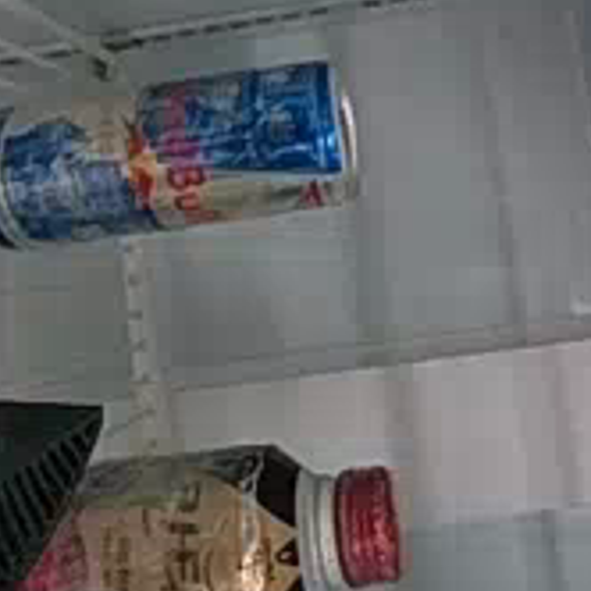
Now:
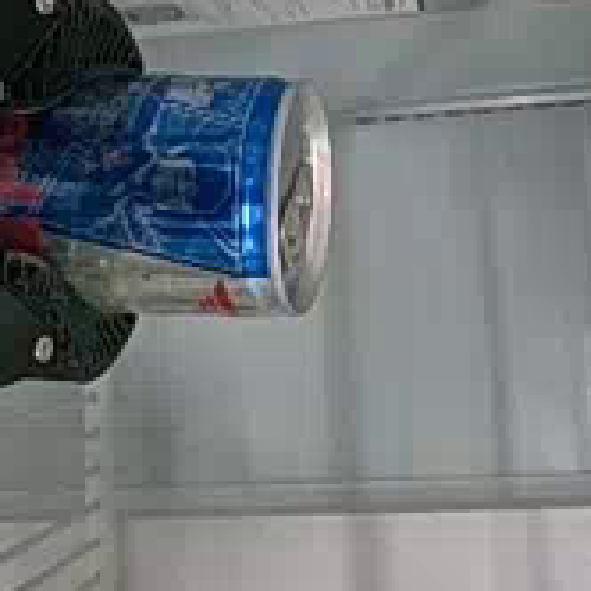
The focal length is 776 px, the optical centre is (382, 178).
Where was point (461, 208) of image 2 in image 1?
[462, 84]
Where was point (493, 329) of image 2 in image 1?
[498, 192]
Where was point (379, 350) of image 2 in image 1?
[395, 220]
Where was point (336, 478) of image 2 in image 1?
[363, 340]
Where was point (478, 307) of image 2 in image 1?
[484, 174]
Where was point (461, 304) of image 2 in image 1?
[467, 172]
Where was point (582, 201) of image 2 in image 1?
[572, 70]
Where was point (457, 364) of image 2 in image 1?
[468, 227]
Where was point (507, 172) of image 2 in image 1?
[502, 49]
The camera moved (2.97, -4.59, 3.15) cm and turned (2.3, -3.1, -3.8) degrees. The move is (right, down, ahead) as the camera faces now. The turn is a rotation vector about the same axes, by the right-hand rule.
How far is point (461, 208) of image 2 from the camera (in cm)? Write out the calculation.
In image 1: (462, 84)
Lens distortion: small
With the camera's turn undone = (462, 84) rotated by (-2.3, 3.1, 3.8) degrees = (509, 122)
Parallax in y = 122 - 208 = -86 px
Pixels from centre = 122 - 178 = -56 px
Depth = (focal length * move down - pixels from centre * move ahead) / parallax = (776 * (-4.59) - (-56) * 3.15) / (-86) = (-3561.84 - (-176.4)) / (-86) = -3385.44 / (-86) = 39.4 cm
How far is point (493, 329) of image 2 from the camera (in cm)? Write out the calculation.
In image 1: (498, 192)
Lens distortion: small
With the camera's turn undone = (498, 192) rotated by (-2.3, 3.1, 3.8) degrees = (539, 233)
Parallax in y = 233 - 329 = -96 px
Pixels from centre = 233 - 178 = 55 px
Depth = (focal length * move down - pixels from centre * move ahead) / parallax = (776 * (-4.59) - 55 * 3.15) / (-96) = (-3561.84 - 173.25) / (-96) = -3735.09 / (-96) = 38.9 cm
